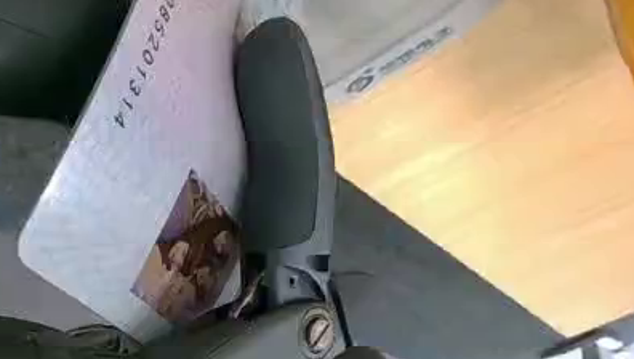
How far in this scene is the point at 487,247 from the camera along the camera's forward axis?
40.9cm

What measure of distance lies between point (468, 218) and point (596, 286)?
0.188m

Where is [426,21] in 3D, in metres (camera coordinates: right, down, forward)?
(0.030, -0.045, 0.202)

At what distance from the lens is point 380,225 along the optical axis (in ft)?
6.465

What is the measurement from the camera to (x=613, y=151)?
355 mm

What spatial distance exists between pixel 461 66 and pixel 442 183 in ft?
0.267

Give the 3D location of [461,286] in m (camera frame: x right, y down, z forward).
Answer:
(0.501, 0.376, 2.491)

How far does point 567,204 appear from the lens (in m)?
0.391

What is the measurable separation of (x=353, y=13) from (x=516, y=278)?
31.4cm

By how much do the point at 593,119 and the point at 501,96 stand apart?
59 millimetres

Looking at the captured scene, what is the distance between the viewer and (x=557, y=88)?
0.976ft

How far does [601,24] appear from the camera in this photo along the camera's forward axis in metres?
0.271

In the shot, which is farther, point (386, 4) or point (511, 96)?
point (511, 96)

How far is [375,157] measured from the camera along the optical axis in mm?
306

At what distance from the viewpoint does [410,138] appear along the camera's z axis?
300mm

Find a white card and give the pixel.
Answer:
(159, 159)
